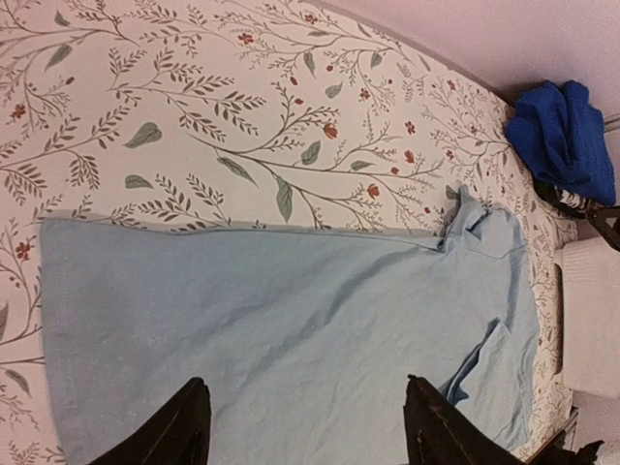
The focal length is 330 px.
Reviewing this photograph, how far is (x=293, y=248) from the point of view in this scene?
281mm

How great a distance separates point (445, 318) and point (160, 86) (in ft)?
1.246

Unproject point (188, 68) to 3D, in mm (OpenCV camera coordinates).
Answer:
(-105, -142, 258)

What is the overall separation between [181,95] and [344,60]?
189mm

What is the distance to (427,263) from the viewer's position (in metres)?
0.348

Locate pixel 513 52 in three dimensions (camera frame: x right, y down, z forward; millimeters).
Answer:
(338, -286, 415)

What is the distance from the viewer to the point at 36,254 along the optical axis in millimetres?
186

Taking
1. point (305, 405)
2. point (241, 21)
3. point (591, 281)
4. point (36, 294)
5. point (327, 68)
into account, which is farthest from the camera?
point (591, 281)

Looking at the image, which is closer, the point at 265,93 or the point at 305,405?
the point at 305,405

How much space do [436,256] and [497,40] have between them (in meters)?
0.355

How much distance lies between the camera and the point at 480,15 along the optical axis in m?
0.352

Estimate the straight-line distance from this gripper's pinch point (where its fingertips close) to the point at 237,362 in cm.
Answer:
17.0

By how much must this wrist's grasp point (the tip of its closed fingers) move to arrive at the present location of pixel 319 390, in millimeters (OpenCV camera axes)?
(11, 94, 178)

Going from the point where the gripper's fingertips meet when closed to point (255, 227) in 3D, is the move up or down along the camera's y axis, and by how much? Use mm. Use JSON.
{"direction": "up", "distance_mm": 52}

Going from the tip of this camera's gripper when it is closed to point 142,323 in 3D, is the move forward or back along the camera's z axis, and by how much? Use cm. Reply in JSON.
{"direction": "forward", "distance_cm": 12.3}

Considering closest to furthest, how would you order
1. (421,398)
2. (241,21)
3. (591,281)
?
(421,398), (241,21), (591,281)

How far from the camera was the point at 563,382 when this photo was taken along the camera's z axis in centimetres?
52.4

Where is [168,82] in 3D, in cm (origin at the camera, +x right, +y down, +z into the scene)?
(-11.9, -12.5, 24.8)

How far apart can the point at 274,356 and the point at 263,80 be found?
24.8 centimetres

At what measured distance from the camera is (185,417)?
2.85 inches

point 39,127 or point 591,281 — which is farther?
point 591,281

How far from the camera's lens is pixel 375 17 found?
0.376 m

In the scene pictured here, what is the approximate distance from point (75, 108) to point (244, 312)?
218 mm

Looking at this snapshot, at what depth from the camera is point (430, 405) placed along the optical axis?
74 mm

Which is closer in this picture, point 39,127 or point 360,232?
point 39,127

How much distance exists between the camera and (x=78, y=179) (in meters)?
0.207

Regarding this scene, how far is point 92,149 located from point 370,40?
0.339m
